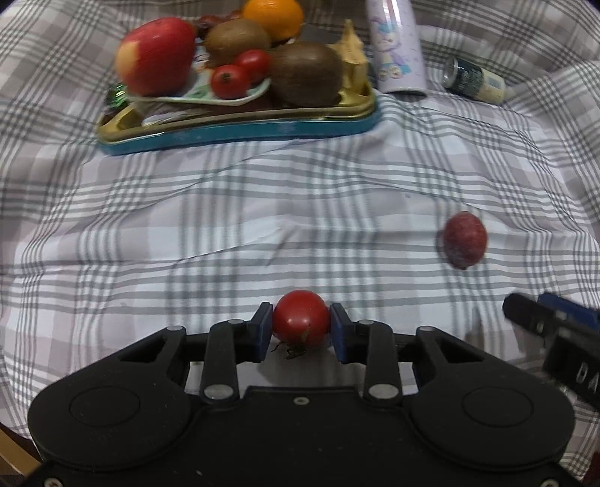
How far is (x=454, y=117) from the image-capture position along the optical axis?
27.1 cm

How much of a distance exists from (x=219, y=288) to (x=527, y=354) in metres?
0.245

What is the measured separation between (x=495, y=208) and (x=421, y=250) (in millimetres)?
109

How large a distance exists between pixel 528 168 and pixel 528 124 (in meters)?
0.107

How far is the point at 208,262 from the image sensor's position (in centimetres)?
17.8

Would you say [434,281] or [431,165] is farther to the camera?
[431,165]

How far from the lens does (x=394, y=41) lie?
254mm

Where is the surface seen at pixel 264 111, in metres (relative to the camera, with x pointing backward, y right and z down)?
(-0.224, -0.033, -0.116)

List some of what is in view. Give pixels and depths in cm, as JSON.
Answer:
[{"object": "small red tomato", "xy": [300, 321], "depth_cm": 13.6}, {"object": "dark red plum", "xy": [465, 239], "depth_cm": 17.3}, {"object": "apple", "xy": [155, 56], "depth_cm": 16.1}]

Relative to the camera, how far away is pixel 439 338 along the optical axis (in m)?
0.086

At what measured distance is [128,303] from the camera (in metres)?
0.162

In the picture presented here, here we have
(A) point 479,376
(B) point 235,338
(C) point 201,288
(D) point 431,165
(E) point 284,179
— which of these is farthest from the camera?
(D) point 431,165

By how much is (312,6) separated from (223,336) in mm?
431

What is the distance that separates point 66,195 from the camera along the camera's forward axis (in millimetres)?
214

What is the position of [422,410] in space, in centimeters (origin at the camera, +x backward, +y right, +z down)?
(-5.0, 2.7, 3.7)

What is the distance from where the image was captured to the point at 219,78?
184 mm

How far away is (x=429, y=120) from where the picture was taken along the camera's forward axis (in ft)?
0.892
